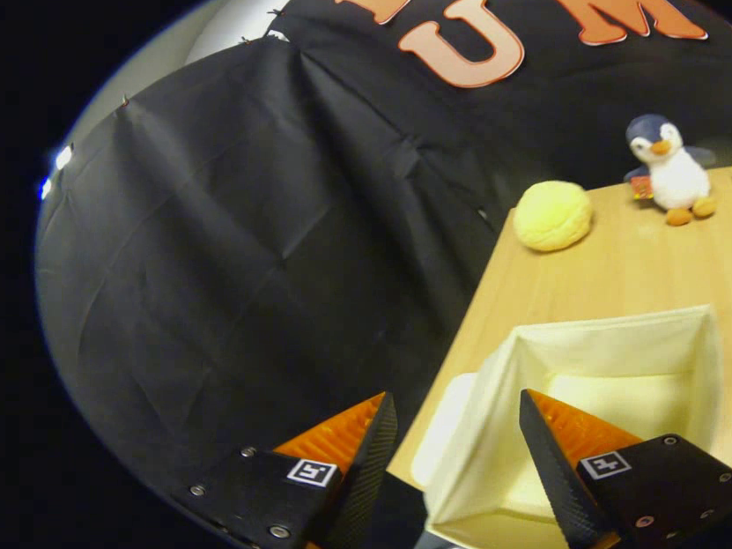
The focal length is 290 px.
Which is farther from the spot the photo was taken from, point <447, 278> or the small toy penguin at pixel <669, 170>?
point <447, 278>
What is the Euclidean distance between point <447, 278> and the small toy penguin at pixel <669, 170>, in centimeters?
83.5
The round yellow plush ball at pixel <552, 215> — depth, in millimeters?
428
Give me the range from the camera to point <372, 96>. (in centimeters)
82.4
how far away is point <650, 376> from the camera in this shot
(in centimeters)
18.5
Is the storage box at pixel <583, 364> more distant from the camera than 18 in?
Nope.
